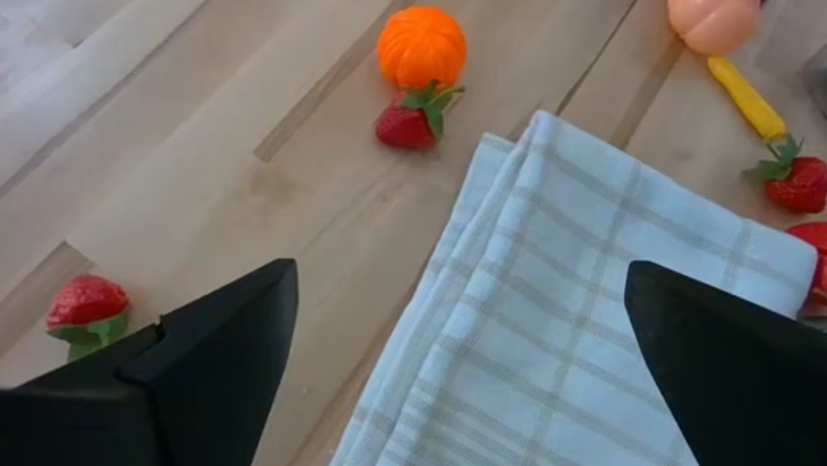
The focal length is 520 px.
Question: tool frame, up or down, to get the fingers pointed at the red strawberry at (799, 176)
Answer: Down.

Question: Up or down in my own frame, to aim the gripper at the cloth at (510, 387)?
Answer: Down.

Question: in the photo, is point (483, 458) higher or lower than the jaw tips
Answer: Lower.

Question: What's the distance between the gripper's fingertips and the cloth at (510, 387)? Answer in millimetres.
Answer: About 147 mm.

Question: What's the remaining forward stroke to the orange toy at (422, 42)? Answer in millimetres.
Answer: About 203 mm.

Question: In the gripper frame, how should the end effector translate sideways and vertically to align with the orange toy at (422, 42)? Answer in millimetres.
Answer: 8 mm to the left, 36 mm up.

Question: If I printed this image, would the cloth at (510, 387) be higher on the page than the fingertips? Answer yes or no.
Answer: No.

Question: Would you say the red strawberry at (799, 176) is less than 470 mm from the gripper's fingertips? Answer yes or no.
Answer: Yes.

